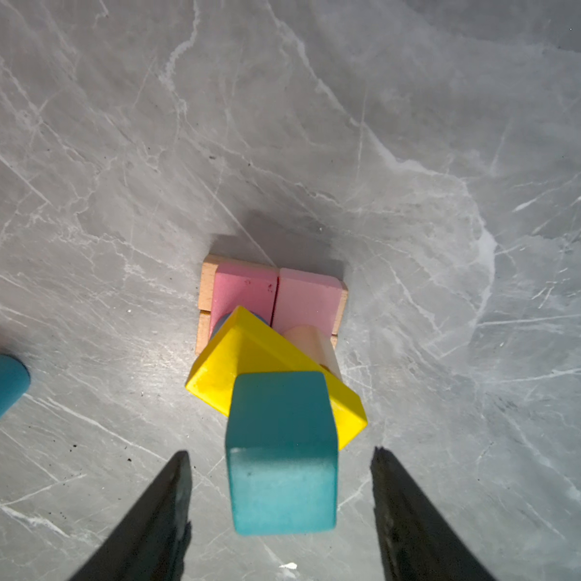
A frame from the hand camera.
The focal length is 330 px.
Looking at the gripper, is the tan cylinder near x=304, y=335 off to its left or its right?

right

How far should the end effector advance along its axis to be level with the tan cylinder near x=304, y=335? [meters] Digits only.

0.06

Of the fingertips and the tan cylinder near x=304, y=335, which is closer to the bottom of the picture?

the fingertips

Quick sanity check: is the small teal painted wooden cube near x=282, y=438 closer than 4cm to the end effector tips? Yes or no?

yes

